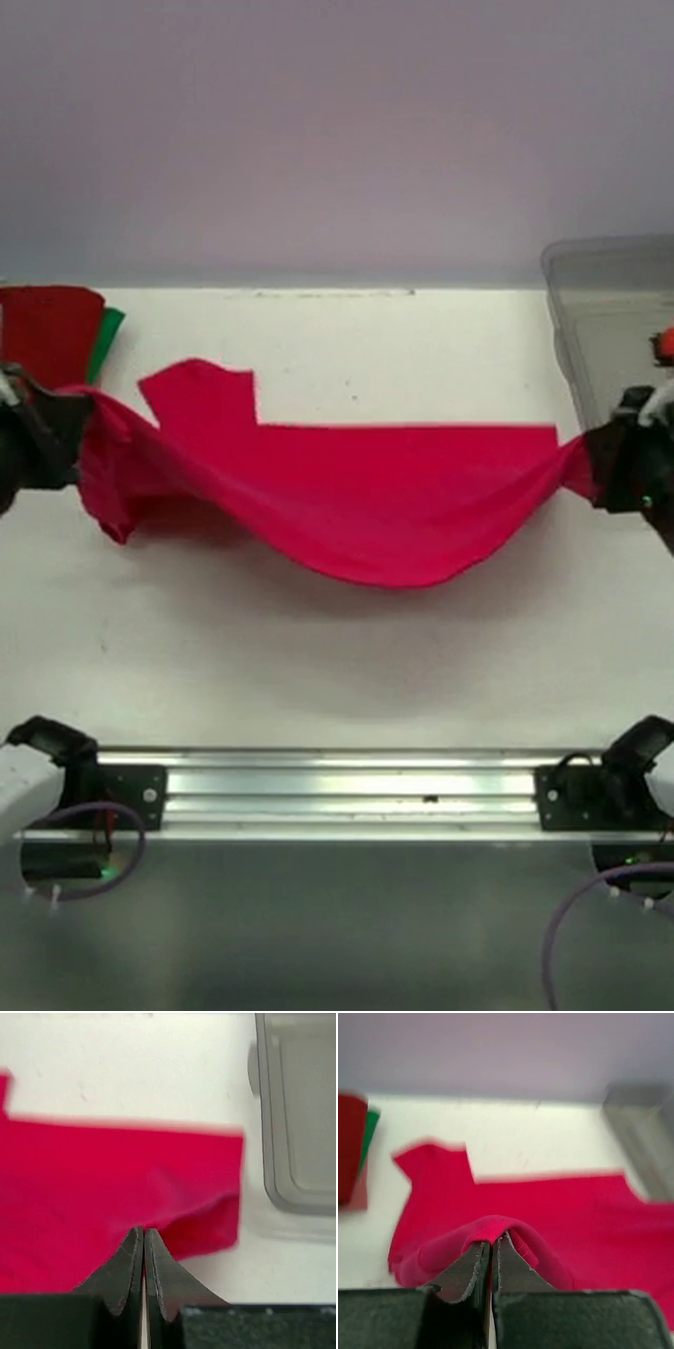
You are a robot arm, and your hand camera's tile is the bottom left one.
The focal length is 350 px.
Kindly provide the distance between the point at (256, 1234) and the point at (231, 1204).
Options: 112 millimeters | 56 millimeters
56 millimeters
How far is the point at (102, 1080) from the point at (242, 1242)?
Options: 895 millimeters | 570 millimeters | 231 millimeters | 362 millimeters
362 millimeters
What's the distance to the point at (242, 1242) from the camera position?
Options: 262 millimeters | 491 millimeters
491 millimeters
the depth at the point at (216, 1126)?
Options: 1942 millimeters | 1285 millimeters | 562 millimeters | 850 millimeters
562 millimeters
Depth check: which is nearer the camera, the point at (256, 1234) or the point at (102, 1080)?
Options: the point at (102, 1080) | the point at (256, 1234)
the point at (256, 1234)
